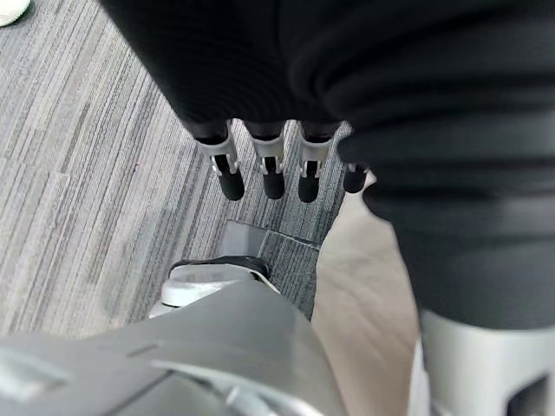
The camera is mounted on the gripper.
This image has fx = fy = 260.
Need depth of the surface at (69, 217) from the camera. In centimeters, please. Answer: 54
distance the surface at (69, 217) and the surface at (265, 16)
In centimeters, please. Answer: 66
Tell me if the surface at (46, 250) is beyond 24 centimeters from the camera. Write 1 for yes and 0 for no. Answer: 1
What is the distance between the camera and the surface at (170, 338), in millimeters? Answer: 123
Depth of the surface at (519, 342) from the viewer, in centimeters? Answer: 6
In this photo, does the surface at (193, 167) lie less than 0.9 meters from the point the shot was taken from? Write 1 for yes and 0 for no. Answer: 1
